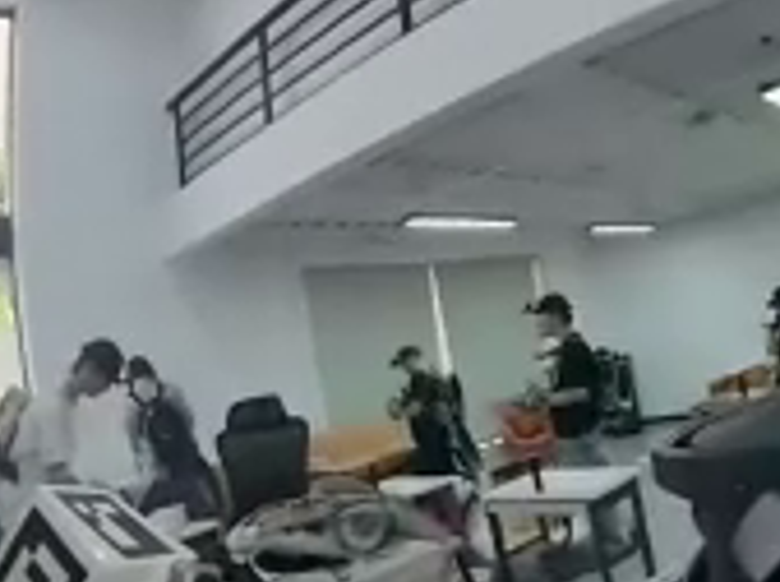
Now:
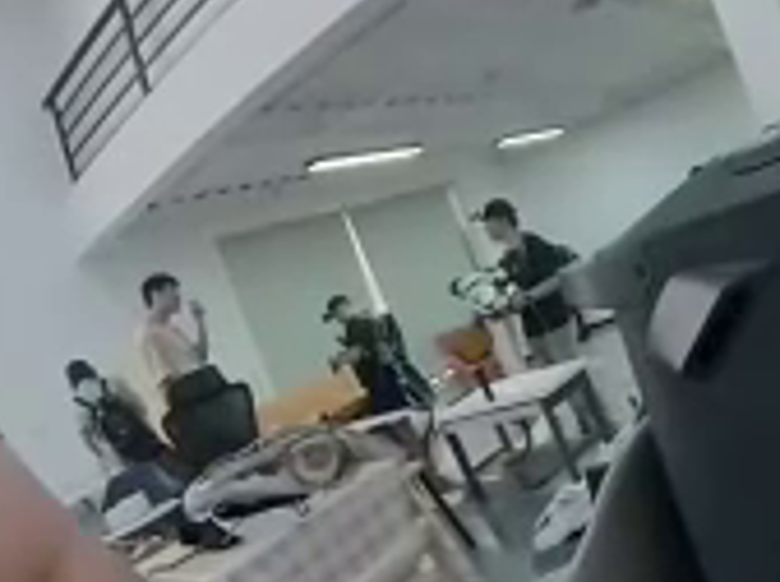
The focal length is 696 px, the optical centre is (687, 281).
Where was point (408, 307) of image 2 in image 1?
[473, 370]
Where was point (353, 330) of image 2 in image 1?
[416, 384]
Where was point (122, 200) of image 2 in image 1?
[223, 215]
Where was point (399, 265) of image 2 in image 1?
[472, 324]
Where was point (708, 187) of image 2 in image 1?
out of view
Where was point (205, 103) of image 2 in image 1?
[322, 146]
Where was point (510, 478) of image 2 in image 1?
[540, 567]
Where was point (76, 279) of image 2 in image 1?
[162, 277]
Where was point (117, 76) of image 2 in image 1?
[243, 98]
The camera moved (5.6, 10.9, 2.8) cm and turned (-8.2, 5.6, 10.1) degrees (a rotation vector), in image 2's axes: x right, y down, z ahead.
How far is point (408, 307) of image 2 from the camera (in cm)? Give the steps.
Match in image 1: (473, 370)
Lens distortion: too large to triangulate
Estimated depth ≈ 534.4 cm
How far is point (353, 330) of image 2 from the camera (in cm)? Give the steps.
Match in image 1: (416, 384)
Lens distortion: too large to triangulate
Estimated depth ≈ 483.1 cm
